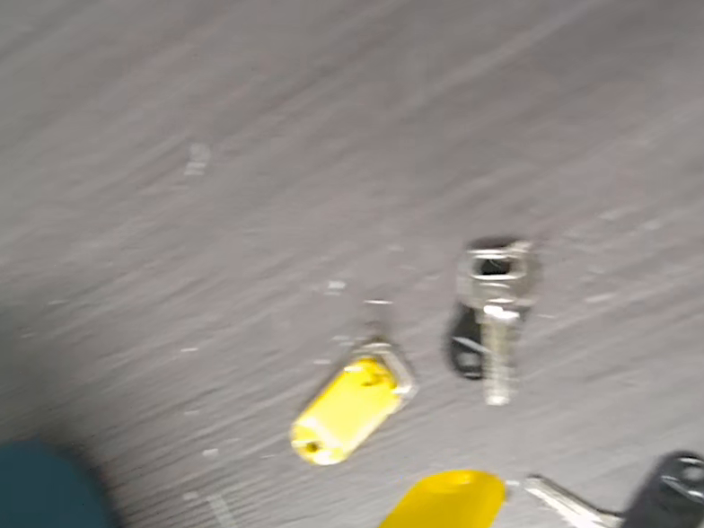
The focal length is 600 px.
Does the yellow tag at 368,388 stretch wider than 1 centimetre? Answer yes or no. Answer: Yes
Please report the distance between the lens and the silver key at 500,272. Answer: About 21.7 centimetres
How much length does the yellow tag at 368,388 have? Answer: About 5.5 centimetres
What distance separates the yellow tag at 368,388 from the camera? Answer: About 22.9 centimetres
